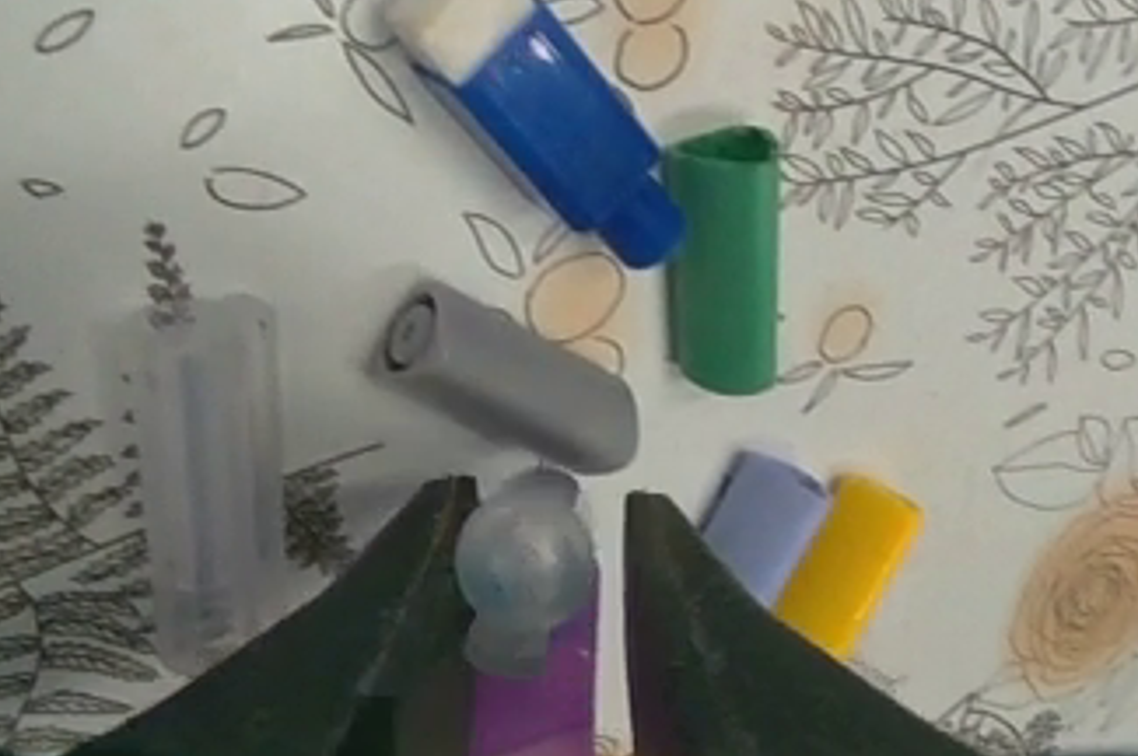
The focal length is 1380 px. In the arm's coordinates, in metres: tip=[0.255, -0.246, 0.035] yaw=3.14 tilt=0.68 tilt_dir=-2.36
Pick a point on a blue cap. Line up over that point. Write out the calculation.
Blue cap: pixel (639, 232)
Where the gripper would land: (548, 518)
Offset right in the image ≈ 0.015 m
Offset up in the image ≈ 0.028 m
Image right, in the arm's axes = (cos(yaw), sin(yaw)) = (cos(3.14), sin(3.14)) = (-1.000, 0.002)
Image up, in the arm's axes = (-sin(yaw), cos(yaw)) = (-0.002, -1.000)
Move = offset right × image right + offset up × image up = 0.015 × (-1.000, 0.002) + 0.028 × (-0.002, -1.000) = (-0.015, -0.028) m
New position = tip + move = (0.255, -0.246) + (-0.015, -0.028) = (0.240, -0.274) m
Distance to move = √((-0.015)² + (-0.028)²) = 0.032 m
Lined up before the move (within 0.02 m)? 0.032 ≥ 0.02, so no
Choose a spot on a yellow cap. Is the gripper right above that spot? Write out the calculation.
Yellow cap: pixel (856, 551)
Where the gripper would land: (548, 518)
Offset right in the image ≈ 0.054 m
Offset up in the image ≈ -0.026 m
Image right, in the arm's axes = (cos(yaw), sin(yaw)) = (cos(3.14), sin(3.14)) = (-1.000, 0.002)
Image up, in the arm's axes = (-sin(yaw), cos(yaw)) = (-0.002, -1.000)
Move = offset right × image right + offset up × image up = 0.054 × (-1.000, 0.002) + (-0.026) × (-0.002, -1.000) = (-0.054, 0.026) m
New position = tip + move = (0.255, -0.246) + (-0.054, 0.026) = (0.201, -0.220) m
Distance to move = √((-0.054)² + 0.026²) = 0.060 m
Lined up (within 0.02 m)? 0.060 ≥ 0.02, so no
